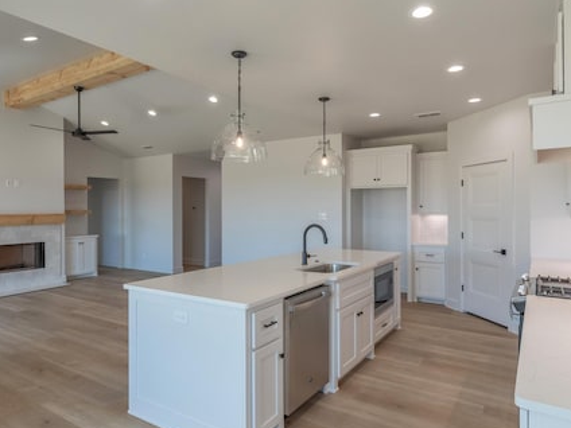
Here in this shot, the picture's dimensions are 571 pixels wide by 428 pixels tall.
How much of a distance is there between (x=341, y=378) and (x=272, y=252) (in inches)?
159

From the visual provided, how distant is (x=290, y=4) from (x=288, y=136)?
4.43 meters

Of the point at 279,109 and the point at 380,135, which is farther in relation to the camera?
the point at 380,135

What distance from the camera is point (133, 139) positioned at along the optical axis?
7.91 m

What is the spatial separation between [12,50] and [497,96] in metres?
5.33

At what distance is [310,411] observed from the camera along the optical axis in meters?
2.75

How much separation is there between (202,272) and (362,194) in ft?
14.3

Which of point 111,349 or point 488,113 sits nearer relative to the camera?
point 111,349

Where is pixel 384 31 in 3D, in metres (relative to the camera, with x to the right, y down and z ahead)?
(0.68, -1.26, 2.69)

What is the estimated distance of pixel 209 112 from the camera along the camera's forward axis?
6.24 metres

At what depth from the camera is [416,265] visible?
5959mm

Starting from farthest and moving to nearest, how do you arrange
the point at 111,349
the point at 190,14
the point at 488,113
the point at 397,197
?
the point at 397,197 > the point at 488,113 > the point at 111,349 > the point at 190,14

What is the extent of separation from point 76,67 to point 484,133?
5308 mm

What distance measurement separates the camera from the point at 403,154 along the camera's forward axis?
587 centimetres

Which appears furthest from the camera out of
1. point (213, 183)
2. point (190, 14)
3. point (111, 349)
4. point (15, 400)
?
point (213, 183)

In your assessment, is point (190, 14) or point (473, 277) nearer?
point (190, 14)

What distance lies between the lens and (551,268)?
3.24 m

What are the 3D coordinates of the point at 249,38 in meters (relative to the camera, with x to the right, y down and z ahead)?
(-0.26, -1.28, 2.82)

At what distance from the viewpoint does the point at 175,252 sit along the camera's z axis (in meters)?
8.48

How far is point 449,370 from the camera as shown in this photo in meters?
3.42

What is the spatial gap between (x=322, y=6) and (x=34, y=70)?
4.79 m

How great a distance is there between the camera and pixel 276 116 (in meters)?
5.94

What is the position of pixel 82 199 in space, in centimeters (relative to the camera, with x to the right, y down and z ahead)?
(-440, -31, 843)
